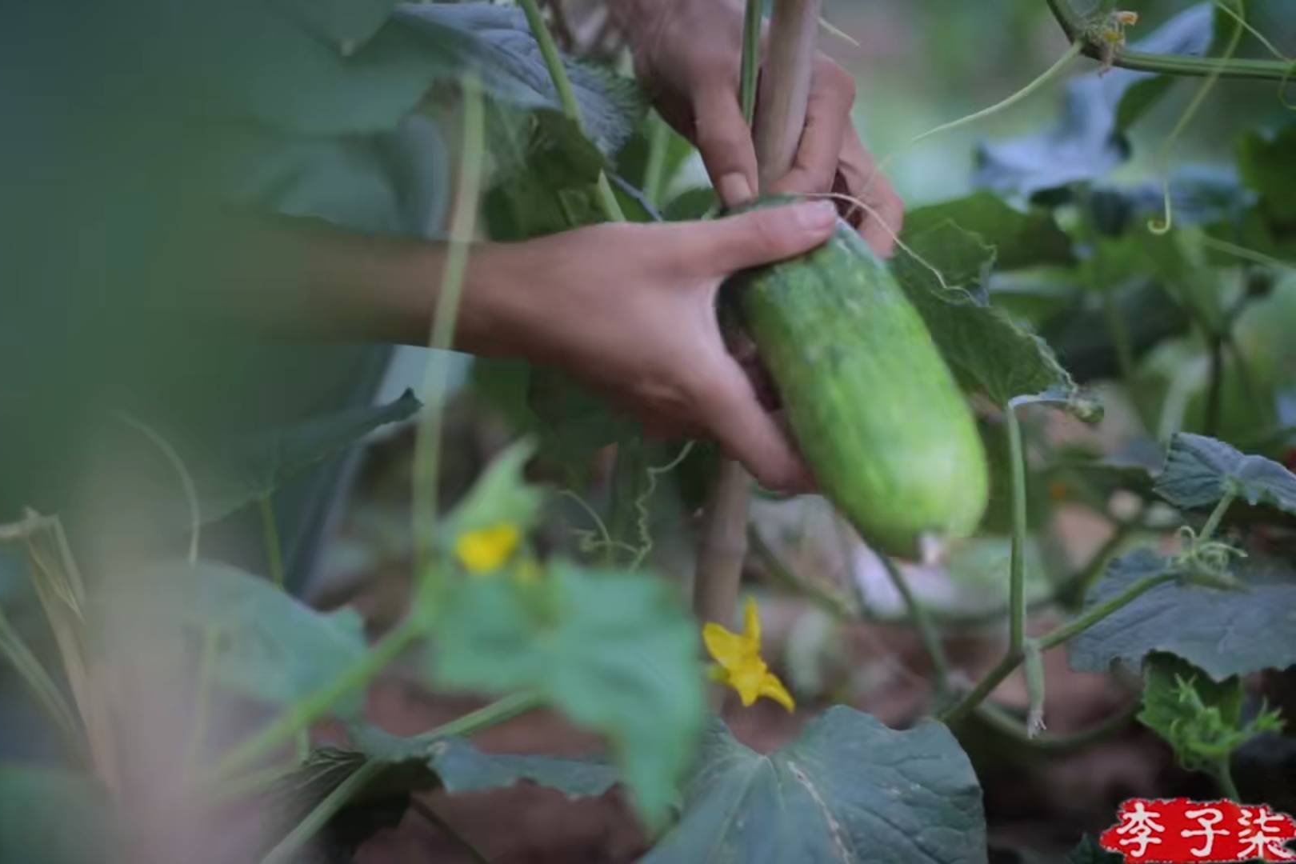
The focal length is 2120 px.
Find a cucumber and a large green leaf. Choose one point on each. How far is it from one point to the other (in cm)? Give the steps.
Cucumber: at (866, 395), depth ≈ 94.3 cm
Large green leaf: at (586, 663), depth ≈ 72.1 cm
Offset across the image ≈ 16.2 cm
Depth offset = 94.3 - 72.1 = 22.2 cm
Distance = √(offset across the image² + depth offset²) = √(16.2² + 22.2²) = 27.5 cm
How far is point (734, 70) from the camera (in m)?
1.127
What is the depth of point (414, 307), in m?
1.034
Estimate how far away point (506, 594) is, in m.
0.727
